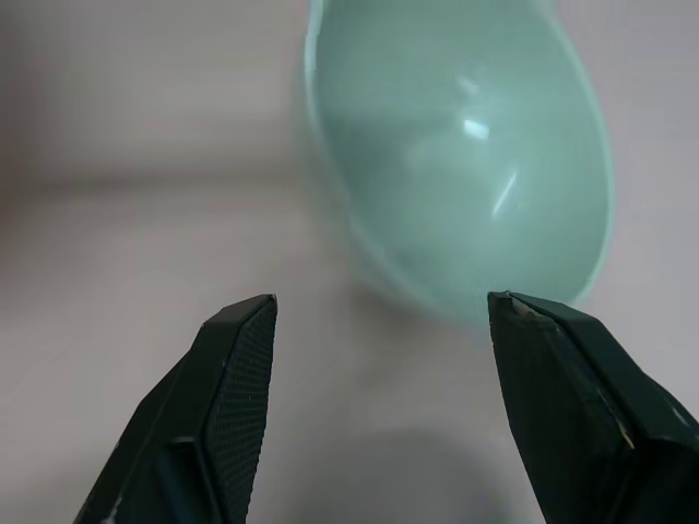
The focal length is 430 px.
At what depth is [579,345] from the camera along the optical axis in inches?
2.75

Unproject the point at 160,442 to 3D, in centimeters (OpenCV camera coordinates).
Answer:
(-2.5, 2.5, 5.8)

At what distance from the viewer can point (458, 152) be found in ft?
0.64

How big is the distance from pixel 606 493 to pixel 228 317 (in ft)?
0.22

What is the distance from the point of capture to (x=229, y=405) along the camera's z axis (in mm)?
68

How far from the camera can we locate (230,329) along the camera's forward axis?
0.253ft

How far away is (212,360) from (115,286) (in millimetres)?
73

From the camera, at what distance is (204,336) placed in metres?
0.07

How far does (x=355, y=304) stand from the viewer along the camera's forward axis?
15.2 cm

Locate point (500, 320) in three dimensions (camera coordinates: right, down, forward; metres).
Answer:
(0.035, 0.013, 0.095)

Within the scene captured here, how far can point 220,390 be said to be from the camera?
65 millimetres

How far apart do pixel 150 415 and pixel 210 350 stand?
0.01 meters

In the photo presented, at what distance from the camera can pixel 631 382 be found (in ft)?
0.20

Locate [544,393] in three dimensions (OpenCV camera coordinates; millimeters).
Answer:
(34, 23, 73)

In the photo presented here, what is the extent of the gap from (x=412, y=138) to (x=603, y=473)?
0.492 ft

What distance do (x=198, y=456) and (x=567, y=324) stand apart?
6.3cm

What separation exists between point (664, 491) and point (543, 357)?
0.94 inches

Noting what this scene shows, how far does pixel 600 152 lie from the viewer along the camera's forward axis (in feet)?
0.62
